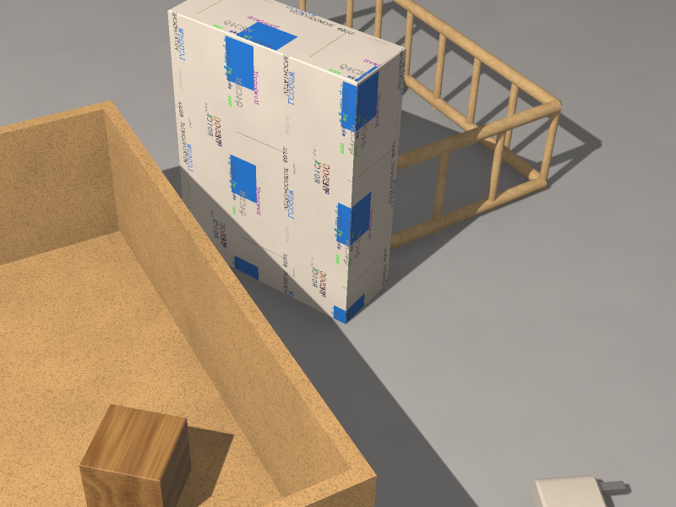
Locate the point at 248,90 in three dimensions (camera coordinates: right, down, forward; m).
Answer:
(-0.061, -0.111, 0.720)

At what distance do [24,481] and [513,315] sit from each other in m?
0.373

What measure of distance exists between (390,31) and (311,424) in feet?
2.200

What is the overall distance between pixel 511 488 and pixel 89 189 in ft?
1.299

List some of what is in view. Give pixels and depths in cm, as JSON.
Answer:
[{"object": "box", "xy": [289, 145], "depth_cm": 72.5}]

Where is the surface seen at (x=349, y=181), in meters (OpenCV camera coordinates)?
(0.008, -0.049, 0.709)

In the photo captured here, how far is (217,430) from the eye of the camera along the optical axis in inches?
27.78

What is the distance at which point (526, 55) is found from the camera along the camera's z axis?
111.9 cm

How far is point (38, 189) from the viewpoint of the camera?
804mm

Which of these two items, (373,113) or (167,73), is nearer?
(373,113)

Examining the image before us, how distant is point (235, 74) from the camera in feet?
2.362

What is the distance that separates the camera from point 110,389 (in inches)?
28.79

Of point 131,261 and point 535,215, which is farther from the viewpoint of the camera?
point 535,215

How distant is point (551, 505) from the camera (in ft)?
2.130

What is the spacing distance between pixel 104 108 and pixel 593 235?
16.23 inches

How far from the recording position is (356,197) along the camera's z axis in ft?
2.368

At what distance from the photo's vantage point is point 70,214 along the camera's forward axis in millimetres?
832

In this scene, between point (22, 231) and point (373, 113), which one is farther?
point (22, 231)
